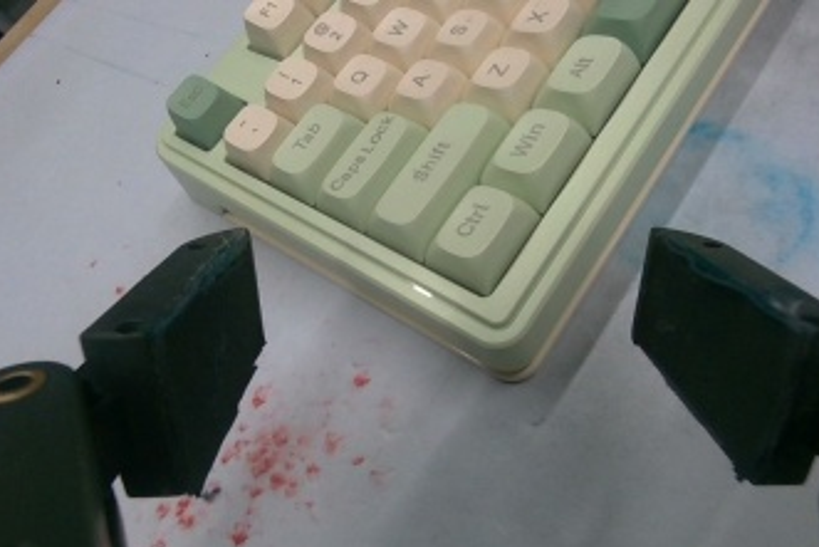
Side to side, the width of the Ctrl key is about 0.016 m.
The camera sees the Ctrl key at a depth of 0.117 m.
